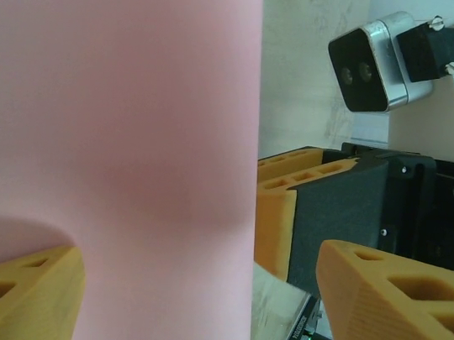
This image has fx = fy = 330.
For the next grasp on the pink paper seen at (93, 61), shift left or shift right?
Left for the pink paper seen at (93, 61).
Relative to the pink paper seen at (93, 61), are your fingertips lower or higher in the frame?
In the frame, the fingertips appear lower than the pink paper seen at (93, 61).
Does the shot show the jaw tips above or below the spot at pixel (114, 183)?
The jaw tips appear below the spot at pixel (114, 183) in the shot.
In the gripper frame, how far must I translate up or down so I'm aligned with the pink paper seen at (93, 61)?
50 millimeters up in the wrist view.
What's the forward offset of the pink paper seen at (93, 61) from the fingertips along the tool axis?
That'd be 24 millimeters.
